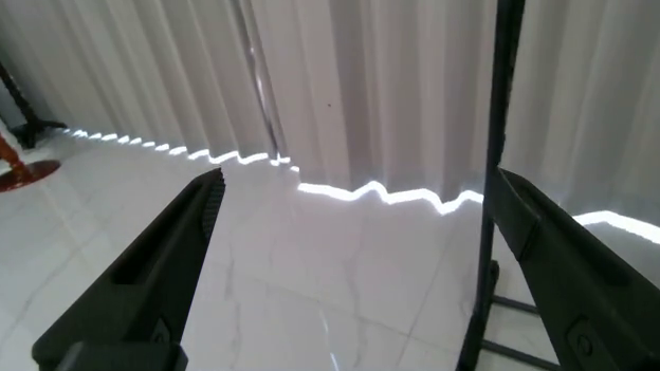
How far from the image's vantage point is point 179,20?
1480 mm

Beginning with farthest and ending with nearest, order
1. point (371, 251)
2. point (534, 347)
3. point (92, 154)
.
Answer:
point (92, 154) → point (371, 251) → point (534, 347)

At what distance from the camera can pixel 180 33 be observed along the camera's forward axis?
1515 millimetres

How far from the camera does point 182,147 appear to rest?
1997mm

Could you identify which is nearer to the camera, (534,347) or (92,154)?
(534,347)

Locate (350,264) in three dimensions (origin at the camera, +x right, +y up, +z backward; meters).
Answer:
(0.067, -0.258, -1.113)

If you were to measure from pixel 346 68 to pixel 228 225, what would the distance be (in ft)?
2.492

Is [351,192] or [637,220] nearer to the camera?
[637,220]

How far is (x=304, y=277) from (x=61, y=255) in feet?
3.550

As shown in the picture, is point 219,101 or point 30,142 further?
point 30,142

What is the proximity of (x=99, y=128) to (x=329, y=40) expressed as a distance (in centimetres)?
200.1

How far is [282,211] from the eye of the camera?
1.381 meters

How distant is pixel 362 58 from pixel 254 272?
82.7 centimetres

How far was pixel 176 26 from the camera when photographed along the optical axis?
1.499 meters

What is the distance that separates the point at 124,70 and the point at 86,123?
2.812 feet

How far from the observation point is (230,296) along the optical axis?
1092 millimetres

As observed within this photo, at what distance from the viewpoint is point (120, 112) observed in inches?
83.13

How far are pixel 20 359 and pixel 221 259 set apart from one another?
2.157ft

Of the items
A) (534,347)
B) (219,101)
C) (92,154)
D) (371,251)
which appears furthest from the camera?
(92,154)

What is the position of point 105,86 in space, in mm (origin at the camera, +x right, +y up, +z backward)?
(-1332, 590, -2010)

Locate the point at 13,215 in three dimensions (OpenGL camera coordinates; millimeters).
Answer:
(-1669, -156, -1773)

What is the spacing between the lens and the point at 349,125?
1321mm

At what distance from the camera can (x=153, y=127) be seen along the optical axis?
80.04 inches
